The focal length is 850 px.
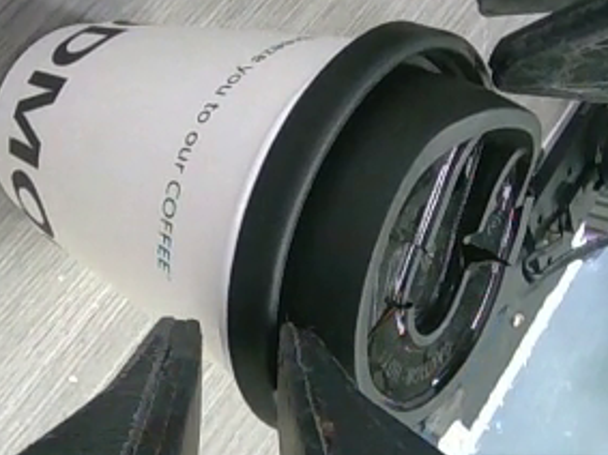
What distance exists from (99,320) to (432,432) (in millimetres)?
262

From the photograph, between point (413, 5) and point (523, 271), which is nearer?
point (413, 5)

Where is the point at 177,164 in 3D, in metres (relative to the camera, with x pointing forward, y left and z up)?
(0.162, 0.024, 0.012)

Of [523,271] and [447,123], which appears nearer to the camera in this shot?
[447,123]

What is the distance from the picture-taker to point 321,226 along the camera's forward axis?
144 millimetres

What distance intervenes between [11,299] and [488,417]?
0.373 m

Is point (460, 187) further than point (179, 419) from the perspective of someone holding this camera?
Yes

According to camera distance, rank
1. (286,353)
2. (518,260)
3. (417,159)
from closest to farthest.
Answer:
(286,353) < (417,159) < (518,260)

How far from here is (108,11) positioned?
244mm

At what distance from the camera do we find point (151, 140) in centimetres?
16.9

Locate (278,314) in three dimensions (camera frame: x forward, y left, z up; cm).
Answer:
(14.5, 0.5, -1.5)

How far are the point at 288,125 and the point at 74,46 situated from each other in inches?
3.49

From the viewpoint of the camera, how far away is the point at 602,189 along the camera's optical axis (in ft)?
1.813

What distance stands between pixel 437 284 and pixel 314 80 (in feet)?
0.160

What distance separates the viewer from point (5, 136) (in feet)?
0.698

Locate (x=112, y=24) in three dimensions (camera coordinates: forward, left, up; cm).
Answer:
(22.6, 5.2, 5.5)

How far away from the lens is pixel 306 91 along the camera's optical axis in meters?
0.149

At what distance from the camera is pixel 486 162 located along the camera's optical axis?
6.68 inches

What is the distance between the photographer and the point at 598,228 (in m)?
0.591

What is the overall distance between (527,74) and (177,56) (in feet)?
0.242

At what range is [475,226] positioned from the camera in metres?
0.172

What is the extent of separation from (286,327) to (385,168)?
32mm

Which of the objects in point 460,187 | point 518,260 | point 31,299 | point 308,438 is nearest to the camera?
point 308,438
